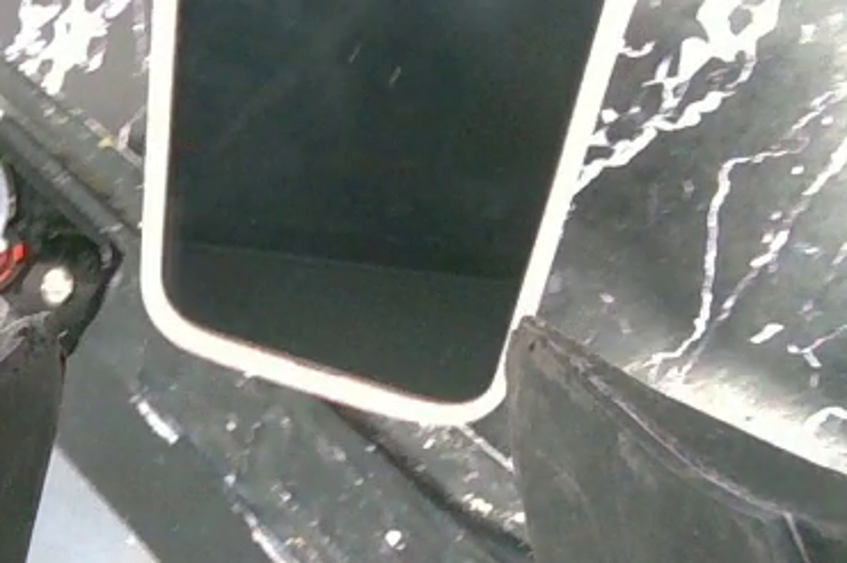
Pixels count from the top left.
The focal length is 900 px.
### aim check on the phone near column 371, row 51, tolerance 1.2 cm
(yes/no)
no

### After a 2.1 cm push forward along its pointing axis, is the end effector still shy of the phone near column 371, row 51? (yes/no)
yes

